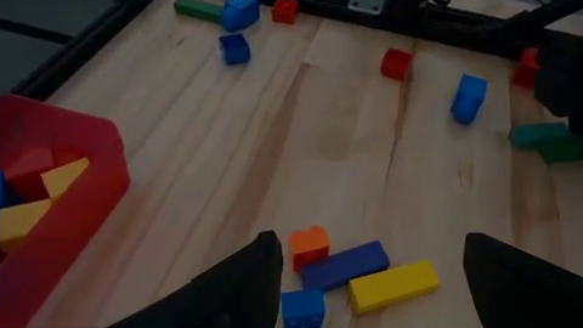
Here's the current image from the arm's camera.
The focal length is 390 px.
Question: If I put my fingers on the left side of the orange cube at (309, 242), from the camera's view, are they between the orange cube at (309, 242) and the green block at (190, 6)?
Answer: yes

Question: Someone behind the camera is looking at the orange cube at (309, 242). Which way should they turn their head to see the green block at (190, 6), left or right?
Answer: left

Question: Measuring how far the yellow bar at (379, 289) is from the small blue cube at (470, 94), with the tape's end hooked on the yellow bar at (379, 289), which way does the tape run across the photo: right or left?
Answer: right

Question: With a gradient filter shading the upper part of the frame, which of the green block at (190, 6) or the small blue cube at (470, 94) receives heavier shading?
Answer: the green block

